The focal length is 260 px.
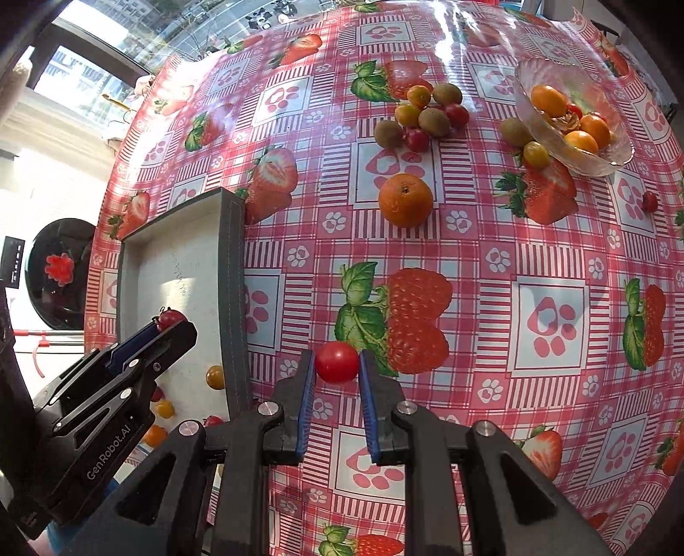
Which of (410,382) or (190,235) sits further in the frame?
(190,235)

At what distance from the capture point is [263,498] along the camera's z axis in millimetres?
44

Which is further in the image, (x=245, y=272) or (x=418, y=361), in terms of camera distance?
(x=245, y=272)

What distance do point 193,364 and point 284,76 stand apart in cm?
36.3

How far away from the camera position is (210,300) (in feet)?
0.779

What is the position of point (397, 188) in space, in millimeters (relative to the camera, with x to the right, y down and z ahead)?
(41, -68, 161)

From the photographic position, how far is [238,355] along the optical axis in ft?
0.681

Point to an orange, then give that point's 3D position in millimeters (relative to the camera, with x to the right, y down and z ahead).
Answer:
(405, 199), at (45, -60, 160)

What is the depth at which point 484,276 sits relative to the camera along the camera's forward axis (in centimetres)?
16.7

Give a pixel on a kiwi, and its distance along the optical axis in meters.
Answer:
[515,131], 0.147 meters

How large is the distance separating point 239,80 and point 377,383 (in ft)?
1.428

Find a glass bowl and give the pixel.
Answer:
(573, 116)

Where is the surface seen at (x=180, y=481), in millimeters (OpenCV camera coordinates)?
(-37, 45, 42)

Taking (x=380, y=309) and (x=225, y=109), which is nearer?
(x=380, y=309)

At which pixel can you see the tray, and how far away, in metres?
(233, 274), 0.215 metres

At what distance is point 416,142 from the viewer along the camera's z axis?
0.179 m

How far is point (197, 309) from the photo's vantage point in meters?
0.242

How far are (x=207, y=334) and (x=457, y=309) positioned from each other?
223 millimetres

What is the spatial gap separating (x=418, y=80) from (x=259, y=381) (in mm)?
335

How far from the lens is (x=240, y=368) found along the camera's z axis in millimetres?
207

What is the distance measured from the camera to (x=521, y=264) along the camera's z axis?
0.517 ft

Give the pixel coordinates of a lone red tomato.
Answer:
(650, 201)
